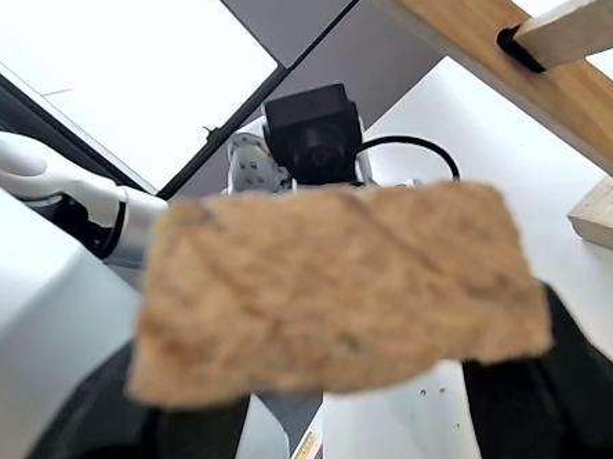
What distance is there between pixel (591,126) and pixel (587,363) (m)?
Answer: Around 0.21 metres, point to point.
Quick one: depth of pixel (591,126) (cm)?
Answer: Approximately 22 centimetres.
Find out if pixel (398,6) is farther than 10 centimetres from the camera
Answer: Yep
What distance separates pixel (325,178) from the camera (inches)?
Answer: 9 inches, roughly.
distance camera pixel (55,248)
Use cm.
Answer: Pixel (55,248) sits about 24 centimetres away.
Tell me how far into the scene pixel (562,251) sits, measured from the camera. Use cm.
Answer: Roughly 27 centimetres.
